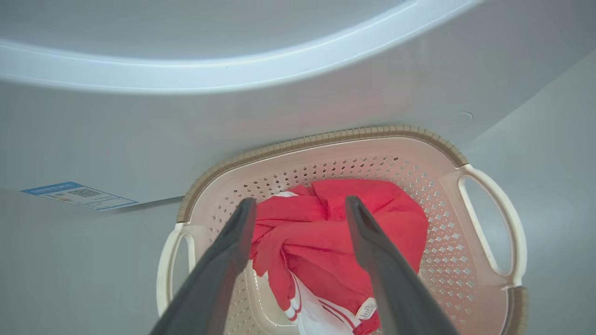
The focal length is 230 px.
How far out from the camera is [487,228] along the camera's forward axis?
376mm

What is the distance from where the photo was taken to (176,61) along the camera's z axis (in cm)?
17.4

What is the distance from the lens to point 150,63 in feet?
0.564

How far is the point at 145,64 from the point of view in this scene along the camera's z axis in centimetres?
17.0
